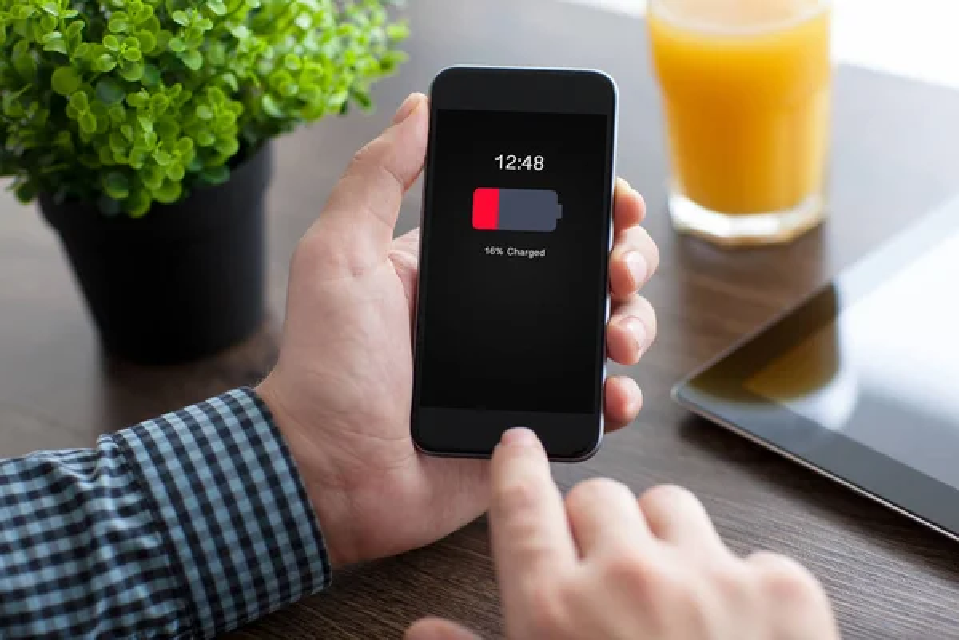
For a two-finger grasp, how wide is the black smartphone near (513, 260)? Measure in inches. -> 2.7 inches.
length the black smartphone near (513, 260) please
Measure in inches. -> 5.6 inches.
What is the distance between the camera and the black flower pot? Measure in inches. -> 30.7 inches.
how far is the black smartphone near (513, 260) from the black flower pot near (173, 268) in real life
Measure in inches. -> 6.0 inches.
